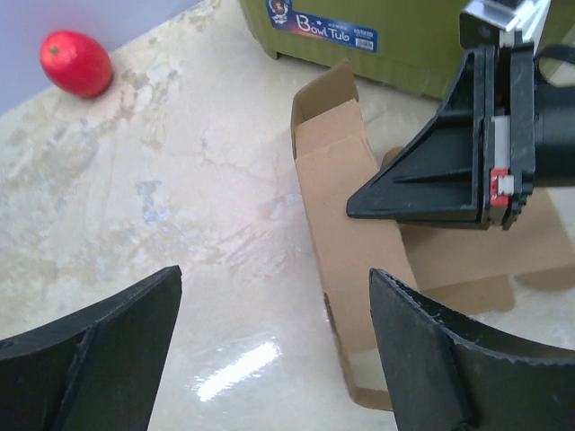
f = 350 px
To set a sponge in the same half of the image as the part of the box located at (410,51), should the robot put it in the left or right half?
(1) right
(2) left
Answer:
1
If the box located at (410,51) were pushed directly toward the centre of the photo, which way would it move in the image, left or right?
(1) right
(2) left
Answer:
2
